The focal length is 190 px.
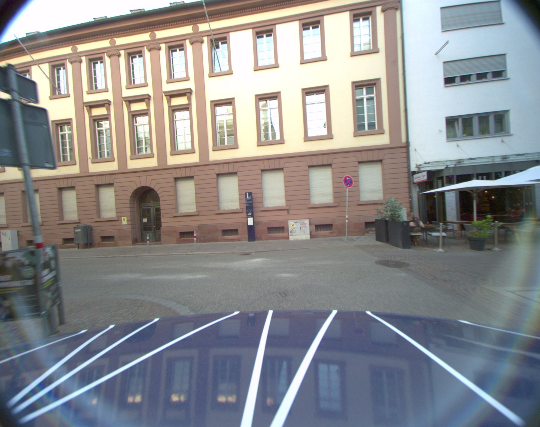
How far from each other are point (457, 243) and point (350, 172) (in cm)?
546

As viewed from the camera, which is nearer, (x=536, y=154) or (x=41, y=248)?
(x=536, y=154)

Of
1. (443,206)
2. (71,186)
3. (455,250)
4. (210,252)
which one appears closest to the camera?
(455,250)

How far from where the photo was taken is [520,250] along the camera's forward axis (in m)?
6.27

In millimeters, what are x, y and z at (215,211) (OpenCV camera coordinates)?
(-3282, -225, 11272)

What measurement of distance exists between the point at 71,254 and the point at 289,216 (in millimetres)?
12879

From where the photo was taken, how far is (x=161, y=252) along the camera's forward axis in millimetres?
10134

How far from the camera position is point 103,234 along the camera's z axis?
12.0 meters

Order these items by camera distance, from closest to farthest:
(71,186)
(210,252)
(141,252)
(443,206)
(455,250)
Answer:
1. (455,250)
2. (210,252)
3. (141,252)
4. (443,206)
5. (71,186)

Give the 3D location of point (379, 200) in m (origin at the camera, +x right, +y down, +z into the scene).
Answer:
(5.99, -0.82, 10.46)

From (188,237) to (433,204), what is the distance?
49.6 feet

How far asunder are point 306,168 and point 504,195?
457 inches

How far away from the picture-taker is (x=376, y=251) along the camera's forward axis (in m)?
7.18

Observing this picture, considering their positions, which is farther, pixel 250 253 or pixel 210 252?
pixel 210 252

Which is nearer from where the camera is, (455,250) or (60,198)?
(455,250)

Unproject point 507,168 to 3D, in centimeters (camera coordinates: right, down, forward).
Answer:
(1199, -240, 961)

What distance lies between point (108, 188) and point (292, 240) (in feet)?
40.2

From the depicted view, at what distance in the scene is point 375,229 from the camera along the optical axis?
34.0 ft

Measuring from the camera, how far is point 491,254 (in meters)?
6.10

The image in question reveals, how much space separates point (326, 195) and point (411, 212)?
442cm

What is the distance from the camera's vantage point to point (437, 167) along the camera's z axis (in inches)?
390

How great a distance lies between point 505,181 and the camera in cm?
796

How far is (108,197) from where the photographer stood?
1226 cm
